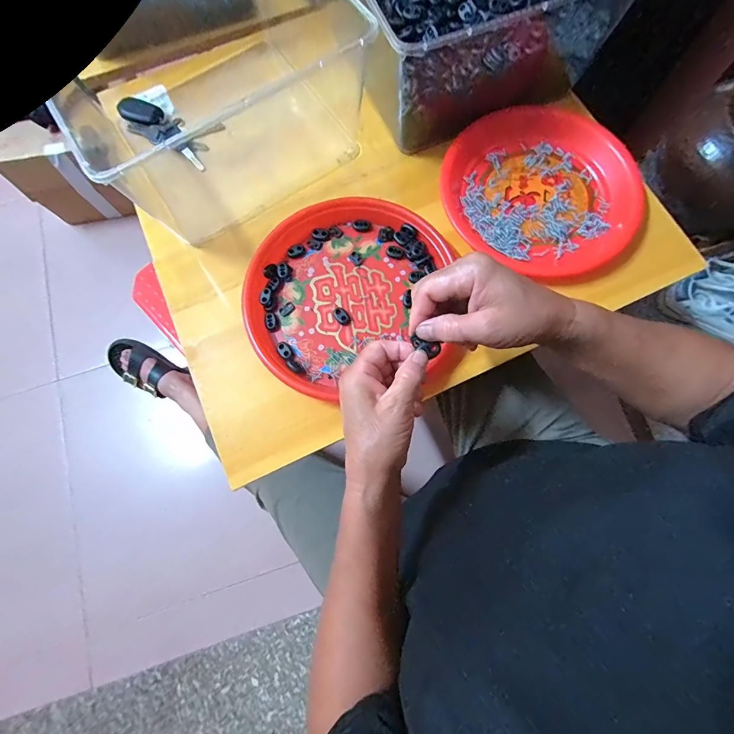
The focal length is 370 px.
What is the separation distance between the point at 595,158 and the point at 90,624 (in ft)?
4.065

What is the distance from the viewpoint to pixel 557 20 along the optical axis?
16.98 inches

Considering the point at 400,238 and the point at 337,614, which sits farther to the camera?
the point at 400,238

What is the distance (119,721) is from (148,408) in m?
0.644

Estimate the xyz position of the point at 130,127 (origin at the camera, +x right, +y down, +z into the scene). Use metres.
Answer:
(-0.322, -0.326, 0.500)

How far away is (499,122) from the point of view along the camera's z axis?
0.464 metres

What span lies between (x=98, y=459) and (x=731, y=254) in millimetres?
1516

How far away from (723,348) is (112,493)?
1.031m

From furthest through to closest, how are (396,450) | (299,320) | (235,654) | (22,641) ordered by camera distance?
(22,641)
(235,654)
(299,320)
(396,450)

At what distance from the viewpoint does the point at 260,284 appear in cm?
42.1

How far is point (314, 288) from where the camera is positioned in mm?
433

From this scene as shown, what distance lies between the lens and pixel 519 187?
0.458 metres

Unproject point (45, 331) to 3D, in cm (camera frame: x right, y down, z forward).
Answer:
(-177.5, -19.5, 202.6)

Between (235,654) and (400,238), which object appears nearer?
(400,238)

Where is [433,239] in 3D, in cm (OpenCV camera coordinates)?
(7.6, -14.7, 42.3)

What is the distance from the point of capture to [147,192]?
0.479 meters

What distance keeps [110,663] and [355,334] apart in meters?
0.916

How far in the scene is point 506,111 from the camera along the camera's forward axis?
0.462 metres

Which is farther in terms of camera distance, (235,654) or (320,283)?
(235,654)

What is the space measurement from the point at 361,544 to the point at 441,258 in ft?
1.016

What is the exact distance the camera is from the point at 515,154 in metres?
0.472

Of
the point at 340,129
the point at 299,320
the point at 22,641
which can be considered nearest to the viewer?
the point at 299,320

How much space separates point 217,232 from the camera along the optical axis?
0.459 meters
